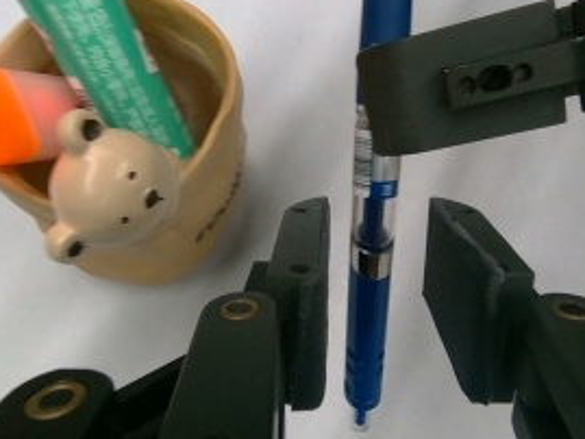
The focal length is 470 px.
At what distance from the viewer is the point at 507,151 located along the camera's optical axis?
0.240 meters

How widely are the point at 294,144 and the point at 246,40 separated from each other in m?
0.059

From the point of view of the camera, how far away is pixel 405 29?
10.2 cm

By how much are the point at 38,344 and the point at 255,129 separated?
4.99 inches

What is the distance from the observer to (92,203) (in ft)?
0.358

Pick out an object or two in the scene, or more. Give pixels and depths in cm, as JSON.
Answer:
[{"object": "tan bear cup", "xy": [142, 177], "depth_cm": 11.2}, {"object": "blue plastic pen", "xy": [370, 242], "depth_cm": 11.5}]

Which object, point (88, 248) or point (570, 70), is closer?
point (570, 70)

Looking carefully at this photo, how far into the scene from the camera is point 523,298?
7.5 centimetres

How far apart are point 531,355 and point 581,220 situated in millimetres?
200

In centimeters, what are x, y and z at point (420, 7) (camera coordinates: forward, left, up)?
(25.7, -7.1, 11.7)

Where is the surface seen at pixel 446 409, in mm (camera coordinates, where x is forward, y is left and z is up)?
(201, -69, -85)

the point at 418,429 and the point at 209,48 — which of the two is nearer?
the point at 209,48

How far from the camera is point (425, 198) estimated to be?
0.227 meters

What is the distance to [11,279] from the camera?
0.653 ft

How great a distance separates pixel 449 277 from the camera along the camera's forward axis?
0.313 ft

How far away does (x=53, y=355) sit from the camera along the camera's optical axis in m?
0.193

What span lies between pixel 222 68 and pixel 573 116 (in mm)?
204
